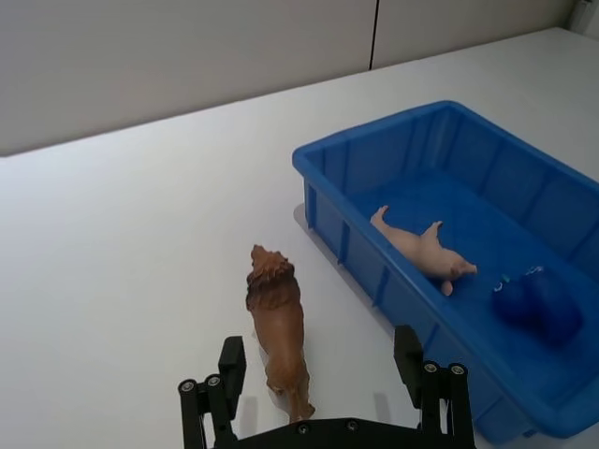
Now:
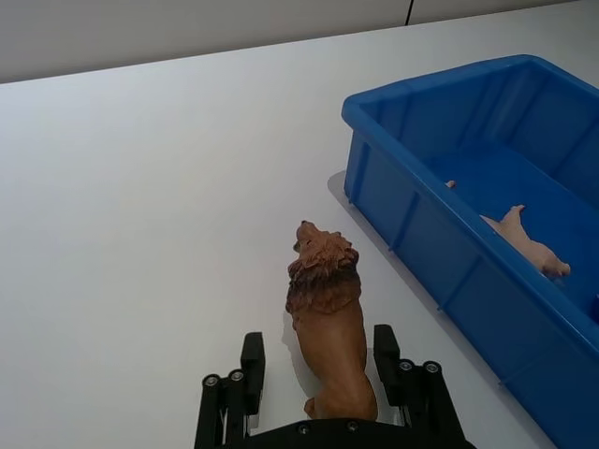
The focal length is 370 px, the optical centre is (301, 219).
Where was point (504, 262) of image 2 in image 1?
[394, 265]
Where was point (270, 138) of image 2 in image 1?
[248, 179]
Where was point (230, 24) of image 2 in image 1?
[215, 85]
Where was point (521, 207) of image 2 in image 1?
[440, 222]
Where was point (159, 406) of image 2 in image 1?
[161, 385]
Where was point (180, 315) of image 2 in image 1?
[176, 321]
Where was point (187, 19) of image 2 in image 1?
[179, 84]
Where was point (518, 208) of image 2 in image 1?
[437, 223]
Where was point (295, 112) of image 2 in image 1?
[269, 156]
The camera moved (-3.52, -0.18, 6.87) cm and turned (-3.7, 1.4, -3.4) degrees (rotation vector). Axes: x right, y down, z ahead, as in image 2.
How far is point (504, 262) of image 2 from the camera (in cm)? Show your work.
Same point in image 1: (394, 265)
Lens distortion: small
Without the rotation = (394, 265) rotated by (3.7, -1.4, 3.4) degrees = (382, 246)
Parallax in x = 382 - 504 = -122 px
Pixels from centre = 382 - 301 = 81 px
Depth = (focal length * move right - pixels from centre * move ahead) / parallax = (370 * (-3.52) - 81 * 6.87) / (-122) = (-1302.4 - 556.47) / (-122) = -1858.87 / (-122) = 15.2 cm
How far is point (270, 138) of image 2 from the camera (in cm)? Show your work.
Same point in image 1: (248, 179)
Lens distortion: small
Without the rotation = (248, 179) rotated by (3.7, -1.4, 3.4) degrees = (241, 151)
Parallax in x = 241 - 270 = -29 px
Pixels from centre = 241 - 301 = -60 px
Depth = (focal length * move right - pixels from centre * move ahead) / parallax = (370 * (-3.52) - (-60) * 6.87) / (-29) = (-1302.4 - (-412.2)) / (-29) = -890.2 / (-29) = 30.7 cm
